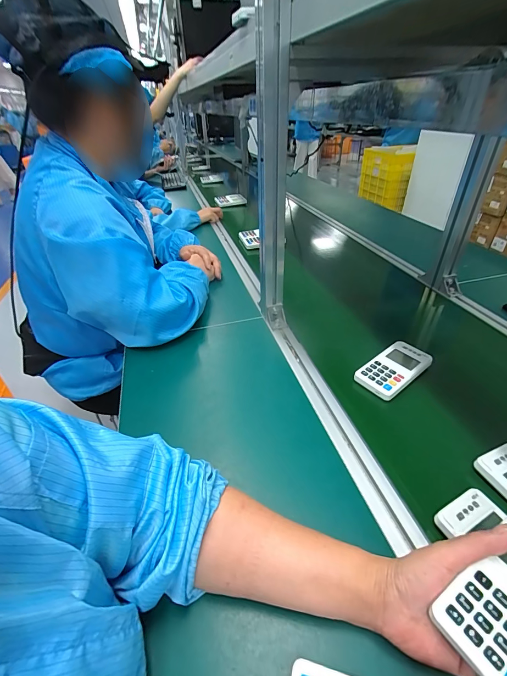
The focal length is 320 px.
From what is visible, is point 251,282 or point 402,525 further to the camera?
point 251,282

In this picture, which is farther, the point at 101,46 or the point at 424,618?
the point at 101,46

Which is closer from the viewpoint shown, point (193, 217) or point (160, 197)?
point (193, 217)

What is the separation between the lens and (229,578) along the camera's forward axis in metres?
0.289

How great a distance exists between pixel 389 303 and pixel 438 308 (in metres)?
0.157

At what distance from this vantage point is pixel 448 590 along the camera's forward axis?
25.8cm

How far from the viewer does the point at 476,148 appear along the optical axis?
61.4cm

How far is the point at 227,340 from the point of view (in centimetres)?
65.9

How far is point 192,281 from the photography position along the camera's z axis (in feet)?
2.351

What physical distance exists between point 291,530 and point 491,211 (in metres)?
2.441

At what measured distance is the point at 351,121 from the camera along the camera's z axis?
61.5 cm

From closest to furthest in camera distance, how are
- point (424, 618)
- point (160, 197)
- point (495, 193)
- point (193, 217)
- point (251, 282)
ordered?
point (424, 618) < point (251, 282) < point (193, 217) < point (160, 197) < point (495, 193)

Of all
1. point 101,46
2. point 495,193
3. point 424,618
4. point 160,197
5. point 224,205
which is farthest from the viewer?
point 495,193

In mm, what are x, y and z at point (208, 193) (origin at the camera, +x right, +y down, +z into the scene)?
(-318, -1017, 2218)

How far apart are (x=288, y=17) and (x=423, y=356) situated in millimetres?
530

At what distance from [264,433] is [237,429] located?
41 millimetres

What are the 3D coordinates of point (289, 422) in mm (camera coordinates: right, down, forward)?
(54, 128, 481)

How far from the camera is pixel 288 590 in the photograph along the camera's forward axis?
0.929 ft

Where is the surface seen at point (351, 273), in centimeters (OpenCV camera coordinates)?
(34.6, -23.0, 111.9)

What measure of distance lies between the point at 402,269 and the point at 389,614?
85.3cm

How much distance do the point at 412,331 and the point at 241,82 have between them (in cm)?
139.9

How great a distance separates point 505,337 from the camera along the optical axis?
0.667 metres

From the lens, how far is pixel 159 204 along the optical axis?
1437 mm
